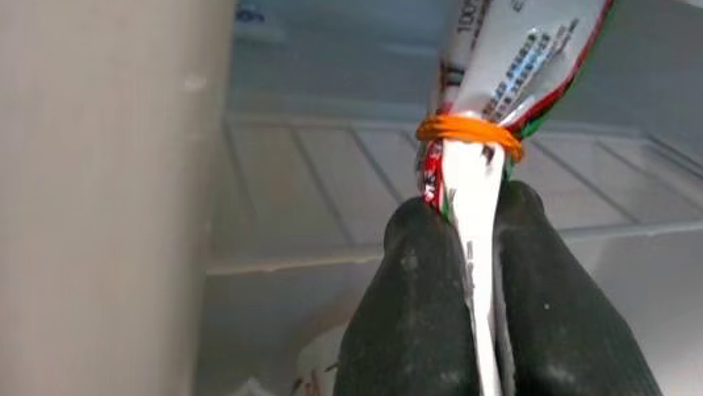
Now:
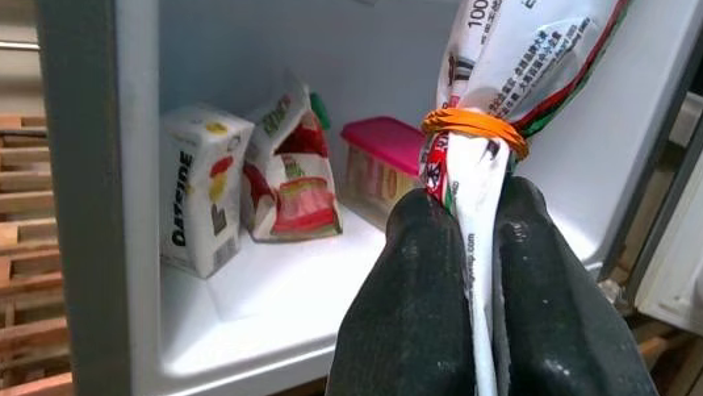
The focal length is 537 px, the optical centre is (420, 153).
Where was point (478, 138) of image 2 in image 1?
moved
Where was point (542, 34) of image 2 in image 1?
moved
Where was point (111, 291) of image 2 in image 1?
out of view
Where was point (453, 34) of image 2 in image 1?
moved
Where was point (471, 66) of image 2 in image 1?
moved
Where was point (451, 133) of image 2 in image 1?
moved
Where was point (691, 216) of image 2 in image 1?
out of view
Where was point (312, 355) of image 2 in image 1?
out of view
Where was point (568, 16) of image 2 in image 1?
moved
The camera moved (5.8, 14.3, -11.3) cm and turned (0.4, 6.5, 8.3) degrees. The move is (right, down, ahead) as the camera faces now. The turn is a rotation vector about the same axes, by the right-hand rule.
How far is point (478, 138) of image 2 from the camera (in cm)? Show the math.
In image 1: it moved, so can't triangulate
Depth ~ 8.8 cm
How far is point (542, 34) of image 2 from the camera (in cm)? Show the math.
In image 1: it moved, so can't triangulate
Depth ~ 8.9 cm
